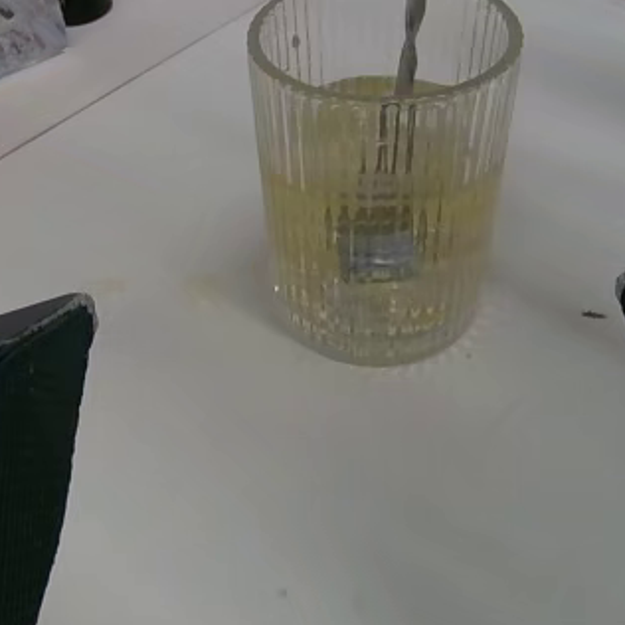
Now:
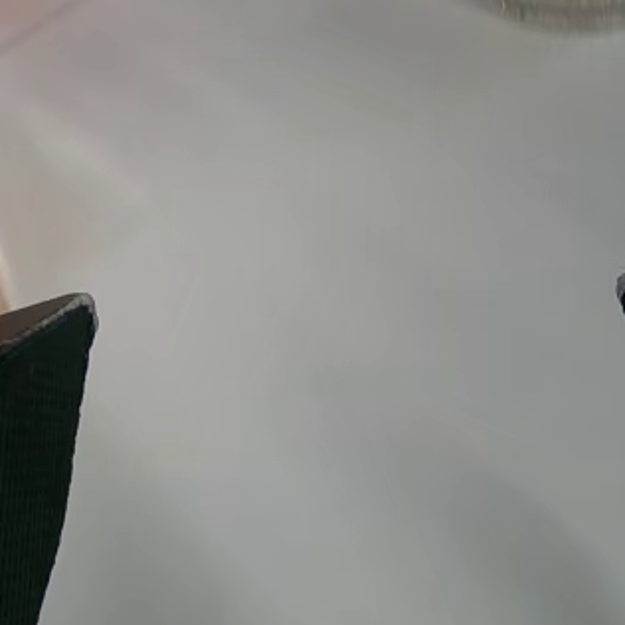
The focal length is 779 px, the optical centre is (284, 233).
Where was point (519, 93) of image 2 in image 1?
[310, 452]
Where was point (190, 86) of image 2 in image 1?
out of view
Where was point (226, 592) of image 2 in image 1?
out of view
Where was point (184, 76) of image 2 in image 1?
out of view
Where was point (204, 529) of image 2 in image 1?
out of view
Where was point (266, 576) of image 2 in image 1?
out of view
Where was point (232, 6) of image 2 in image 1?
out of view
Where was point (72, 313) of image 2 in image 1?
on the gripper
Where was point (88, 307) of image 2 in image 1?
on the gripper
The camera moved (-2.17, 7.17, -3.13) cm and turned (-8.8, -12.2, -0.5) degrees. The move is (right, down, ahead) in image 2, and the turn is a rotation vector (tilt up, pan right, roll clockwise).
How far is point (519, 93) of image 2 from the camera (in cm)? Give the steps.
Match in image 1: (310, 452)
Lens distortion: small
Without the rotation = (310, 452) rotated by (8.8, 12.2, 0.5) degrees = (475, 332)
Shift in y = 332 - 93 = 239 px
Pixels from centre = 332 - 233 = 99 px
Depth = (focal length · move down - pixels from centre · move ahead) / shift = (779 · 7.17 - 99 · (-3.13)) / 239 = (5585.43 - (-309.87)) / 239 = 5895.3 / 239 = 24.7 cm
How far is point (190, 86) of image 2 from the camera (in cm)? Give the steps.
Match in image 1: out of view, so can't triangulate
Depth ≈ 28.7 cm
